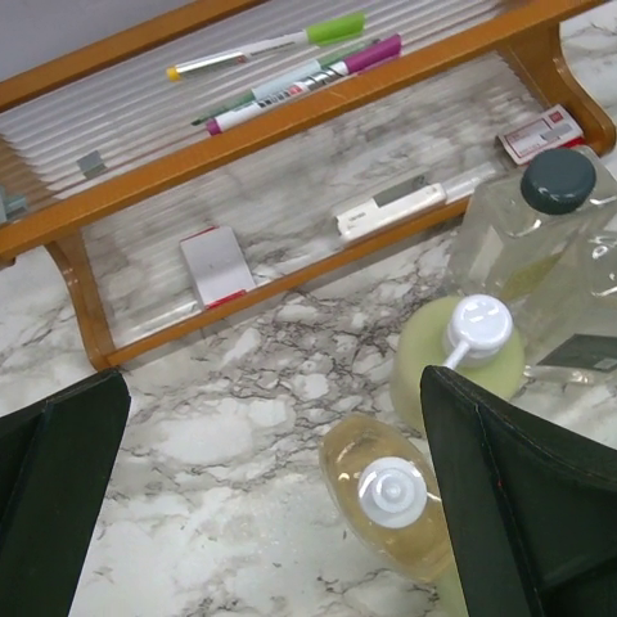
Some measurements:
The gap from the gripper tips to the amber bottle located at 396,495 is around 9.8 cm.
